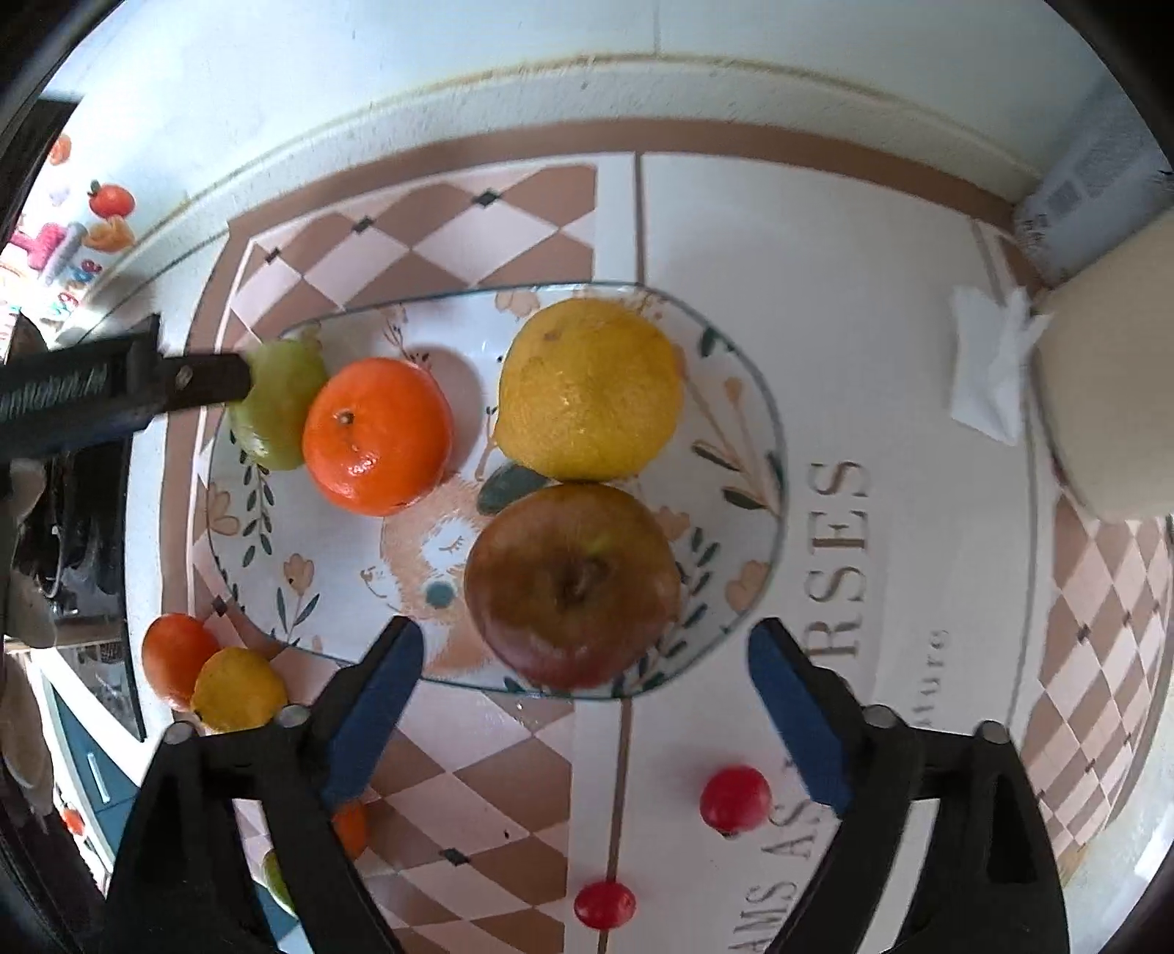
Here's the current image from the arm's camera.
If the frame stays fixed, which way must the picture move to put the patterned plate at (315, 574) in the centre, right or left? right
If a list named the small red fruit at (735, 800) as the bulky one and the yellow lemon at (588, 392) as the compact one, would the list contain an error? yes
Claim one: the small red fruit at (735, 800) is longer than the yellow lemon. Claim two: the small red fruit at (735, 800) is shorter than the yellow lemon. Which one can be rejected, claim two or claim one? claim one
